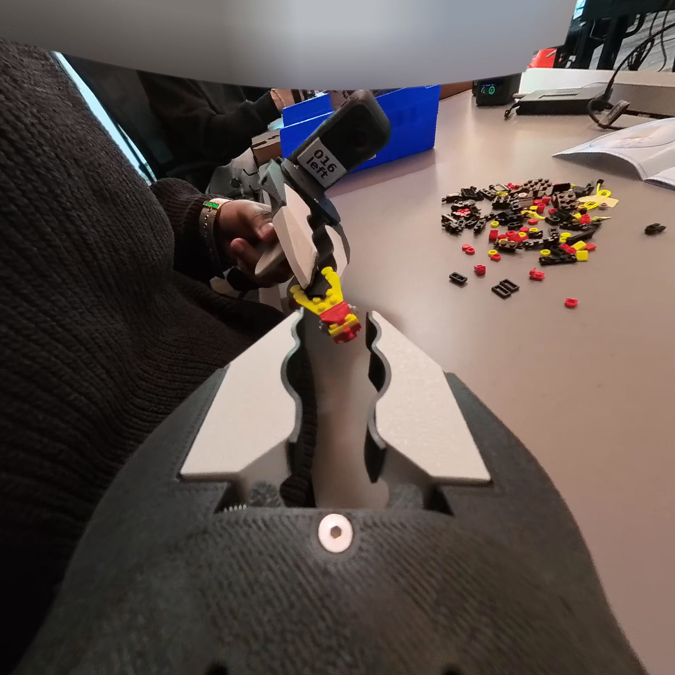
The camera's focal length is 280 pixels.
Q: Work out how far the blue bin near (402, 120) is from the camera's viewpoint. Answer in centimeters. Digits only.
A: 49
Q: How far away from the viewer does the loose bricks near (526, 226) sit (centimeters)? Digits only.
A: 32
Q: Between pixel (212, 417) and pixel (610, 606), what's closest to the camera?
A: pixel (212, 417)
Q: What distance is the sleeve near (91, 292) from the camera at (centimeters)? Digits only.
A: 13
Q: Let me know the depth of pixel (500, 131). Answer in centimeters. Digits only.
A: 51
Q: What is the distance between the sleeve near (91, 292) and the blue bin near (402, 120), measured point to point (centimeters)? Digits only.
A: 55
